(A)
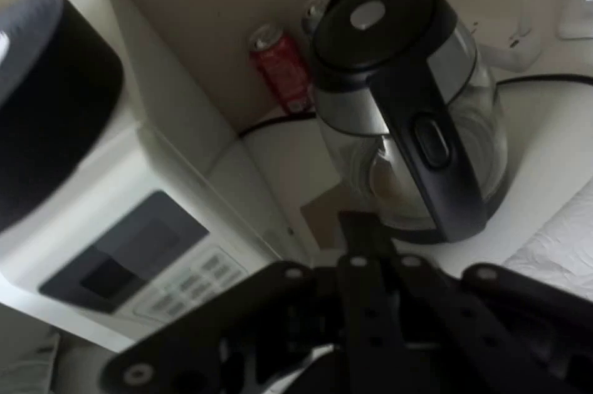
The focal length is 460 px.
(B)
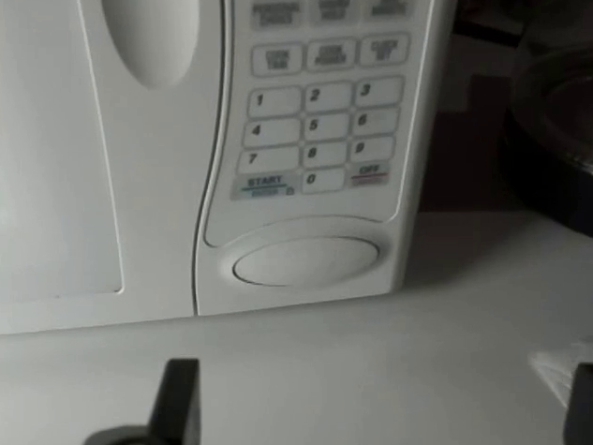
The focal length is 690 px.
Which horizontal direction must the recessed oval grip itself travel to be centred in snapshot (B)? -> right
